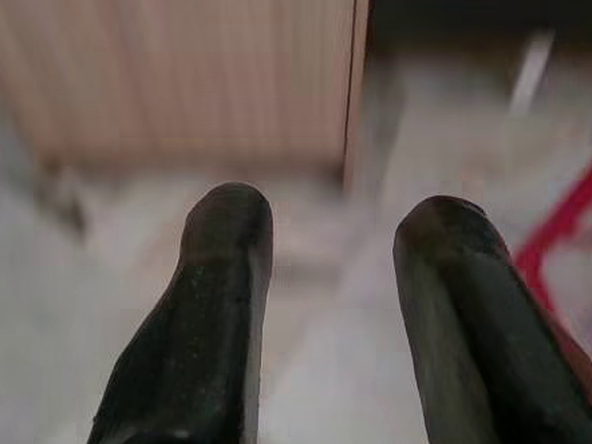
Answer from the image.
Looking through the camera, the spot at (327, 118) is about 34.6 inches away.
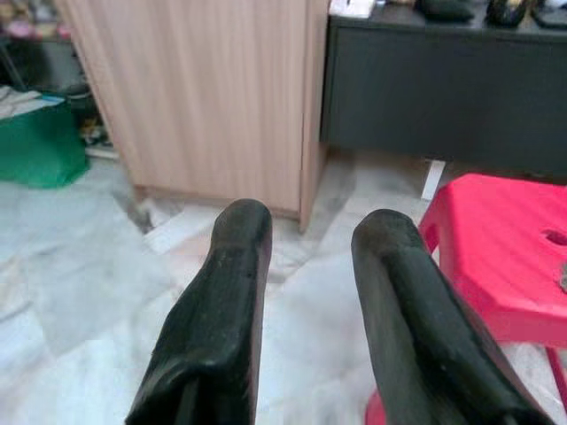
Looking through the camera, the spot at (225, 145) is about 37.9 inches away.
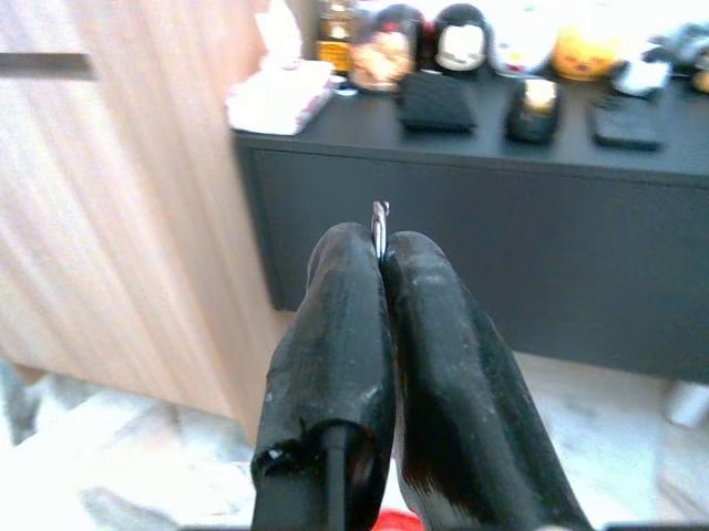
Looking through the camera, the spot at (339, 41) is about 31.2 inches away.
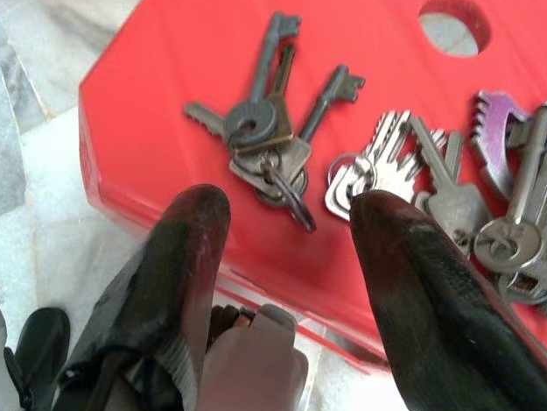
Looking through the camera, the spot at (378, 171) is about 4.9 inches away.
